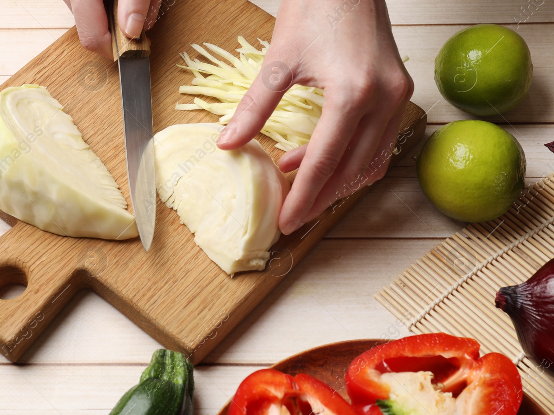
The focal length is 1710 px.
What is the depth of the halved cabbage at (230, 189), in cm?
102.7
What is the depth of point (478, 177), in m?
1.024
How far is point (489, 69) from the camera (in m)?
1.058
